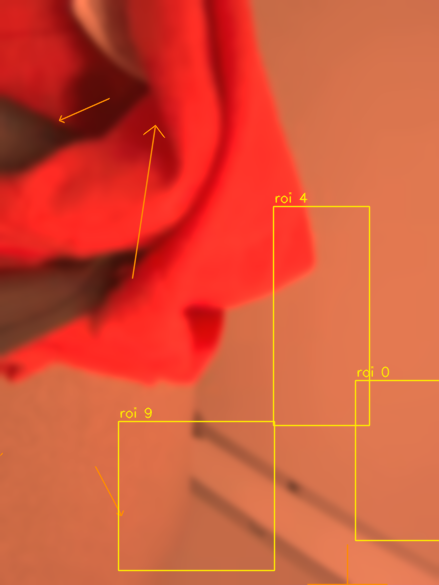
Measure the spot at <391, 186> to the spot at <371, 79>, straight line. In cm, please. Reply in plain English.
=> Close to 13.5 centimeters.
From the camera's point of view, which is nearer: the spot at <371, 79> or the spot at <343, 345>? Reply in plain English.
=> The spot at <371, 79> is closer to the camera.
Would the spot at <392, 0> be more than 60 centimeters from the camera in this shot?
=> No.
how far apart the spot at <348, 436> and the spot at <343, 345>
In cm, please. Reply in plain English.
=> Roughly 24.2 centimeters.
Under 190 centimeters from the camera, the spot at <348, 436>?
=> Yes.
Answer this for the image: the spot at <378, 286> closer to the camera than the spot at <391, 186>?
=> No.
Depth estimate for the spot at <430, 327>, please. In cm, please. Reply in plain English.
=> About 63.1 centimeters from the camera.
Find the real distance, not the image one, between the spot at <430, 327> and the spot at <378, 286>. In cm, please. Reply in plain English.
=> My estimate is 9.1 centimeters.
